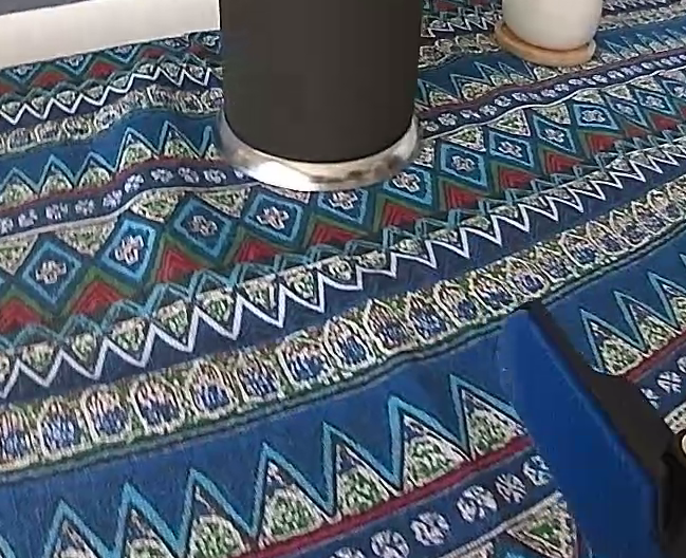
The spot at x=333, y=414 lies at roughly 231 mm from the camera.
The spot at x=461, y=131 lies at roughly 373 mm from the camera.
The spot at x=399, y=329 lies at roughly 257 mm from the camera.
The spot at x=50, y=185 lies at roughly 312 mm from the camera.
